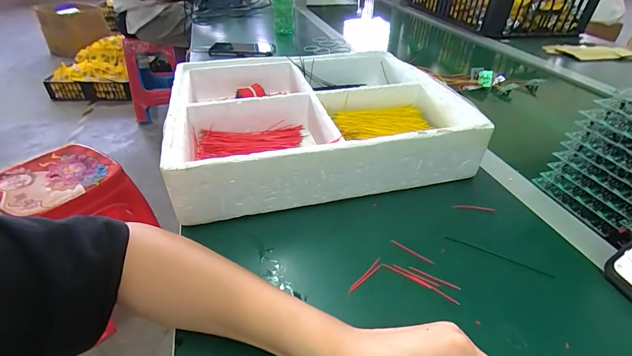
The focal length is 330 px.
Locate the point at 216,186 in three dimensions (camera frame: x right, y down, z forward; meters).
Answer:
(-0.103, 0.009, 0.345)

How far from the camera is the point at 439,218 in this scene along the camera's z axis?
391 mm

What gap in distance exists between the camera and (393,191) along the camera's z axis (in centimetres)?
41.4

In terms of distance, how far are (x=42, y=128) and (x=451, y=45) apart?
2.356m

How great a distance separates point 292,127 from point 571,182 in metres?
0.356

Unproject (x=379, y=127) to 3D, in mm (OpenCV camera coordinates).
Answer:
(90, -72, 471)

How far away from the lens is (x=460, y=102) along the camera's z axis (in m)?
0.443

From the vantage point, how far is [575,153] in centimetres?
40.0

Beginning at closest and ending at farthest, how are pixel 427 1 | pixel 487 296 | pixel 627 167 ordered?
pixel 487 296 < pixel 627 167 < pixel 427 1

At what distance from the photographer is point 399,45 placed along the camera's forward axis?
1.474m

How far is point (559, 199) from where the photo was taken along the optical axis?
0.409 meters

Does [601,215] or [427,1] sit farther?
[427,1]

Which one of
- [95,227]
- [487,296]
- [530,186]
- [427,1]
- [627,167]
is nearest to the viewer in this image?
[95,227]

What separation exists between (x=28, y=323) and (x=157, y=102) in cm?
223.8

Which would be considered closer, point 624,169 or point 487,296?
point 487,296

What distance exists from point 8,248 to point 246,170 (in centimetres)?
18.6

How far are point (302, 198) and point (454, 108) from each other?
0.782 feet

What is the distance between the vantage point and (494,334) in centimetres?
27.3

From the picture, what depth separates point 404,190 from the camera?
0.417m

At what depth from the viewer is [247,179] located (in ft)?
1.135

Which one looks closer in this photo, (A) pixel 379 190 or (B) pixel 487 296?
(B) pixel 487 296

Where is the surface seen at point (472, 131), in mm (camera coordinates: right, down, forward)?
(181, -54, 386)

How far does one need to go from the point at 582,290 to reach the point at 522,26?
3.301 ft
